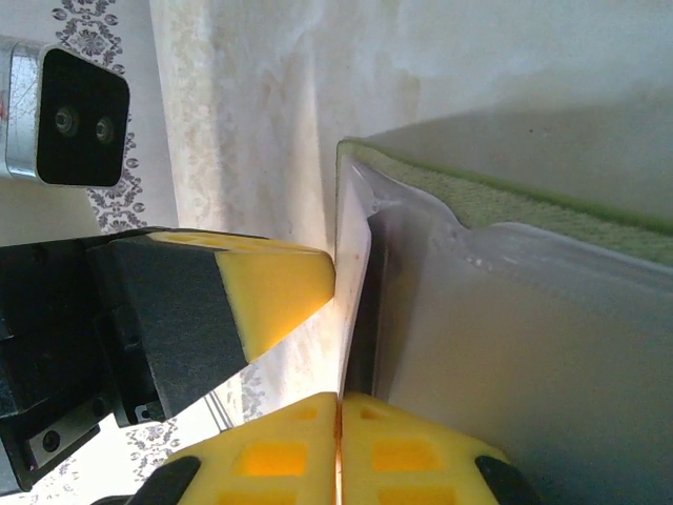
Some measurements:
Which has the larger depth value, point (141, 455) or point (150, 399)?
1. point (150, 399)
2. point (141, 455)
2.

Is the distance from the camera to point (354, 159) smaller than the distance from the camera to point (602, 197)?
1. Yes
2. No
2.

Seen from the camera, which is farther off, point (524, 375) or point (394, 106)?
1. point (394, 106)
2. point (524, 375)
1.

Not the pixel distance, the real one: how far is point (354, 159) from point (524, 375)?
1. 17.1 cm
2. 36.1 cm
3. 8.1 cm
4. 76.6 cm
3.

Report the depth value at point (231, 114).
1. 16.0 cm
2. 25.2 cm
2.

